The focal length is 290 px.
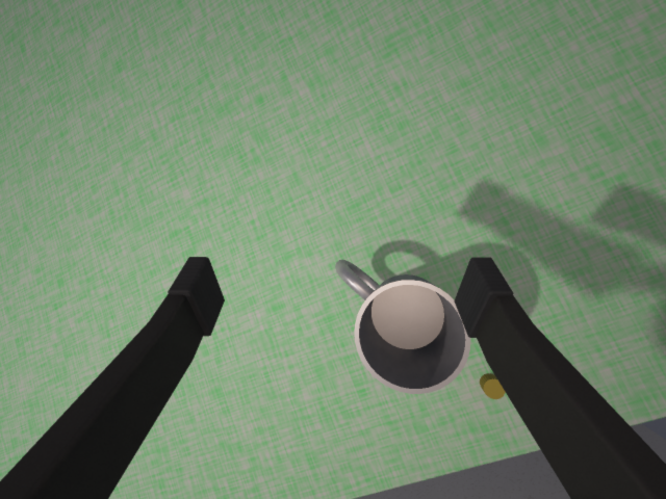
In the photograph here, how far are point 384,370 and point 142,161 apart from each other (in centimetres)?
35.3

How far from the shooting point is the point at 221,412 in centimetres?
30.4

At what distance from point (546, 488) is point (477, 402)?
23.09 inches

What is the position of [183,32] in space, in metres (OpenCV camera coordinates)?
(-0.174, -0.253, 0.337)

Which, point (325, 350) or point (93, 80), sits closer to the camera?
point (325, 350)

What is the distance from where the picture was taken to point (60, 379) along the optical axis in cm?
35.5

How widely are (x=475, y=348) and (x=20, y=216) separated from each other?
0.569 m

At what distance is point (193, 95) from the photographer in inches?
13.01

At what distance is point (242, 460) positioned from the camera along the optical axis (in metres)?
0.296

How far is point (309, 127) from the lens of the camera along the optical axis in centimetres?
29.7

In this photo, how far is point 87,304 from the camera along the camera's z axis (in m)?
0.351

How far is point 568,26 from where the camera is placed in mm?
247

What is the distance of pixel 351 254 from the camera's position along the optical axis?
0.281 meters

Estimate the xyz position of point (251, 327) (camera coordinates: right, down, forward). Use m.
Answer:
(-0.085, 0.082, 0.301)

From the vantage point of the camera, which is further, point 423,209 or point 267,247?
point 267,247

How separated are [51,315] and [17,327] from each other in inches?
2.39

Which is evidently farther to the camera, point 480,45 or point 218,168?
point 218,168
